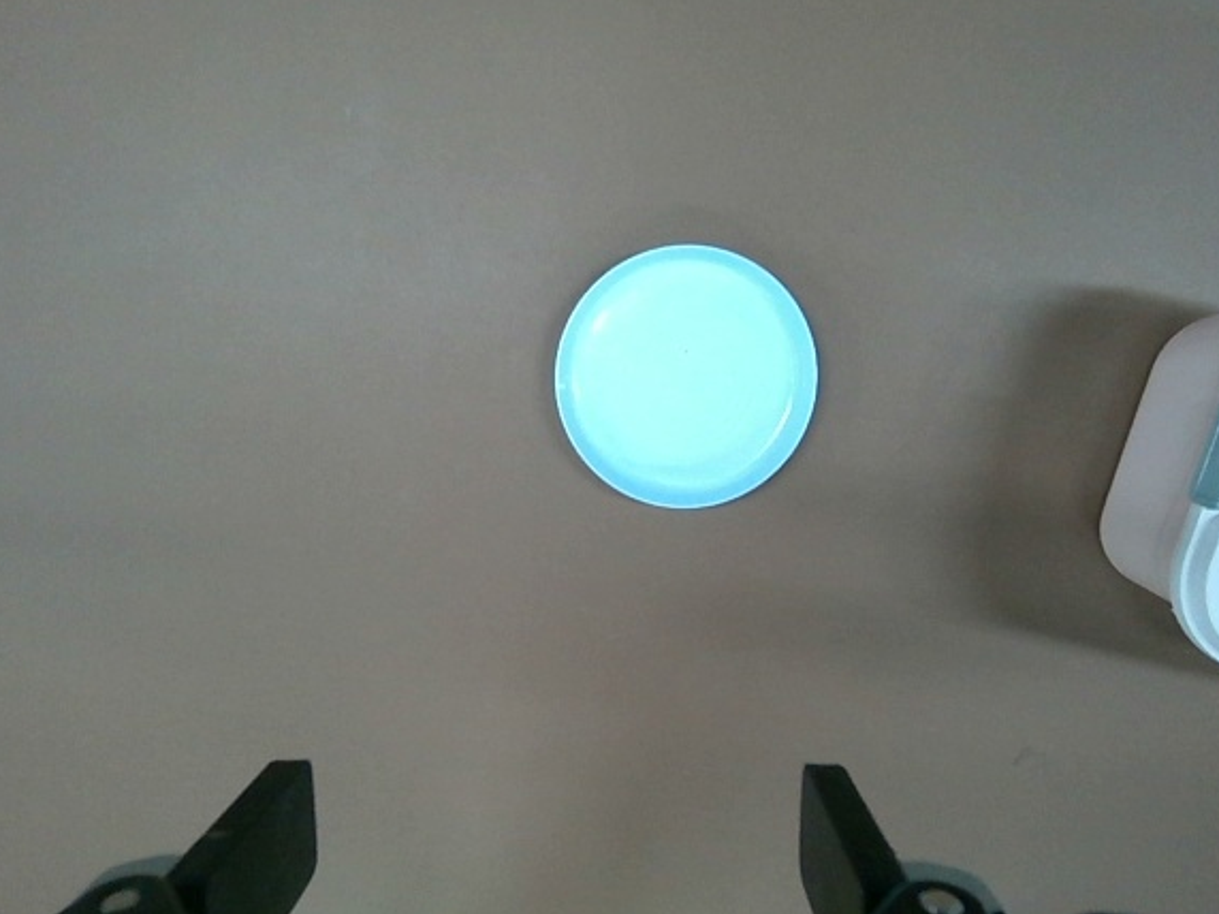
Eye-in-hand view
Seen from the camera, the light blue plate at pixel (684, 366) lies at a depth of 23.5 inches.
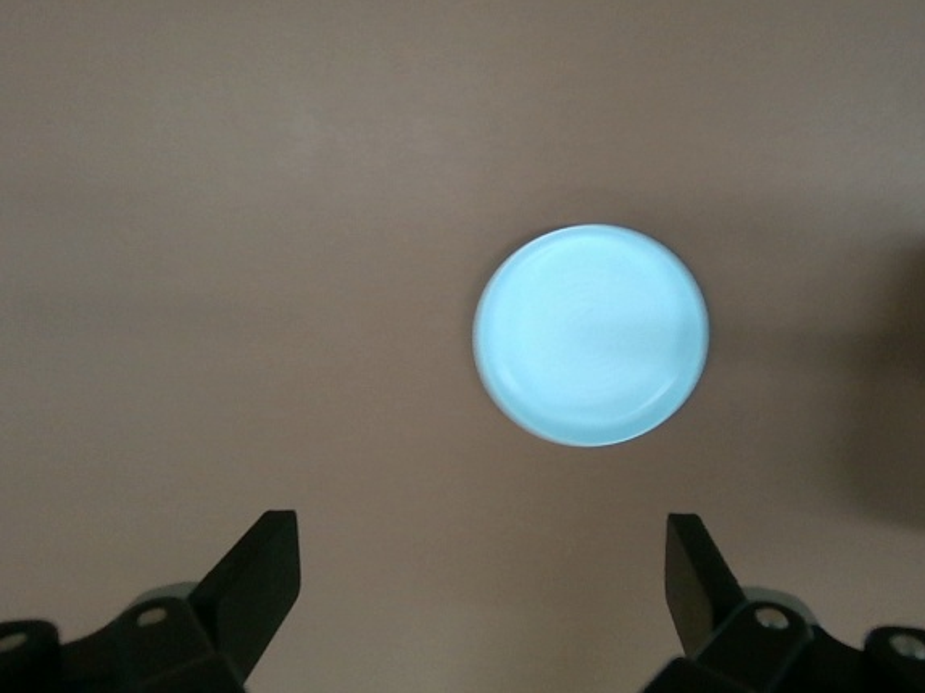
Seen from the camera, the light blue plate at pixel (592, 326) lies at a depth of 20.5 inches.
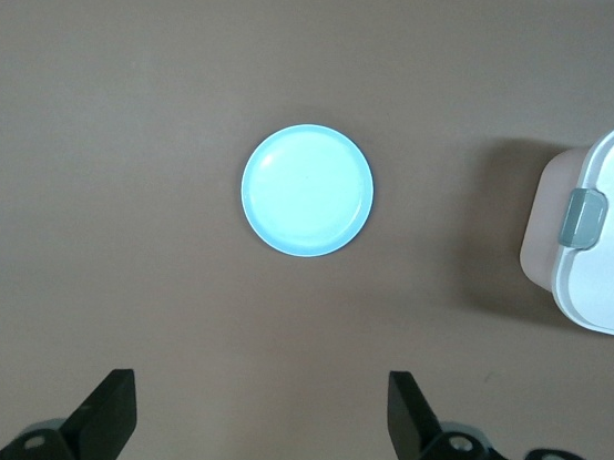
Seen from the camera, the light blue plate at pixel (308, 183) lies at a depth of 24.2 inches.
